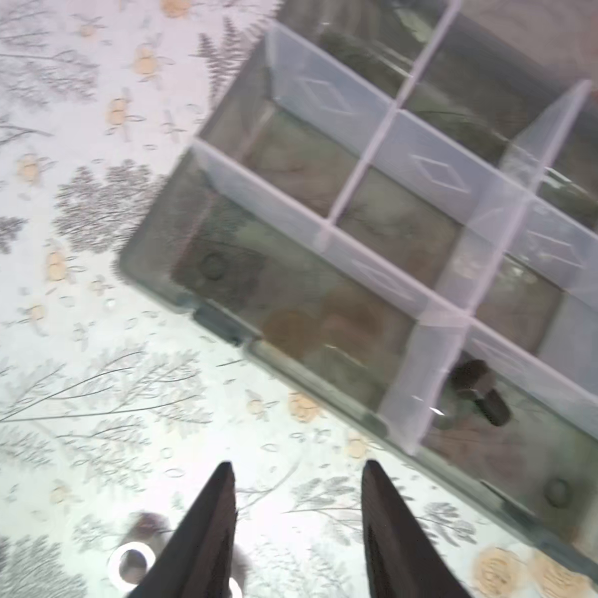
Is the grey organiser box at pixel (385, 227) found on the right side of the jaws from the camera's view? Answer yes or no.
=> Yes
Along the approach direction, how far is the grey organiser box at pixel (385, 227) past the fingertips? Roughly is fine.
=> Approximately 14cm.
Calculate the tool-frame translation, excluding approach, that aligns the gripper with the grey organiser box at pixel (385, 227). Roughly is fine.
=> Right 5cm, up 3cm.
